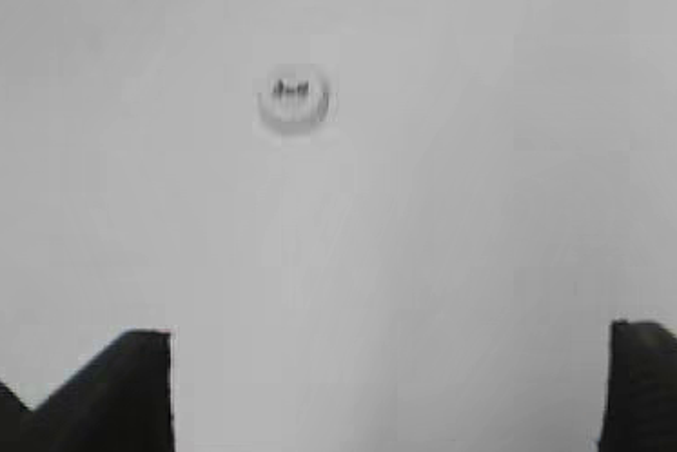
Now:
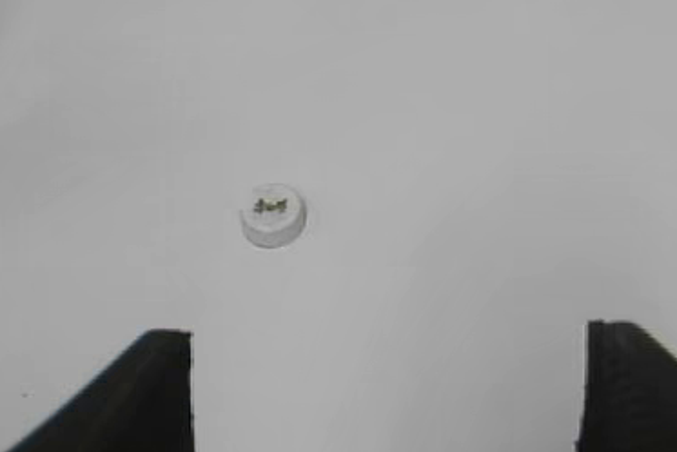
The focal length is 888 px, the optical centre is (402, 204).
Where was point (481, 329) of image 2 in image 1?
[504, 238]
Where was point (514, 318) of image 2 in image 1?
[540, 229]
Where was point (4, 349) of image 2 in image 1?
[5, 229]
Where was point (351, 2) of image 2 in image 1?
out of view
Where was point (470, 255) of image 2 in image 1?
[498, 157]
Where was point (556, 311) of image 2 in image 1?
[584, 223]
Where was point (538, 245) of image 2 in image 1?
[570, 151]
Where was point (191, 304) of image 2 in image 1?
[200, 193]
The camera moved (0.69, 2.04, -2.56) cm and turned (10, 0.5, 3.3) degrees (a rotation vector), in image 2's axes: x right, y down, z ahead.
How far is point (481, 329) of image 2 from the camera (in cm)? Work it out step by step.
Same point in image 1: (504, 238)
Lens distortion: small
Corrected for the turn = (504, 238) rotated by (-10, -0.5, -3.3) degrees = (505, 390)
Parallax in y = 390 - 329 = 61 px
Pixels from centre = 390 - 204 = 186 px
Depth = (focal length * move down - pixels from centre * move ahead) / parallax = (888 * 2.04 - 186 * (-2.56)) / 61 = (1811.52 - (-476.16)) / 61 = 2287.68 / 61 = 37.5 cm
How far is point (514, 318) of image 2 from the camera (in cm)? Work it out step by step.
Same point in image 1: (540, 229)
Lens distortion: small
Corrected for the turn = (540, 229) rotated by (-10, -0.5, -3.3) degrees = (540, 378)
Parallax in y = 378 - 318 = 60 px
Pixels from centre = 378 - 204 = 174 px
Depth = (focal length * move down - pixels from centre * move ahead) / parallax = (888 * 2.04 - 174 * (-2.56)) / 60 = (1811.52 - (-445.44)) / 60 = 2256.96 / 60 = 37.6 cm
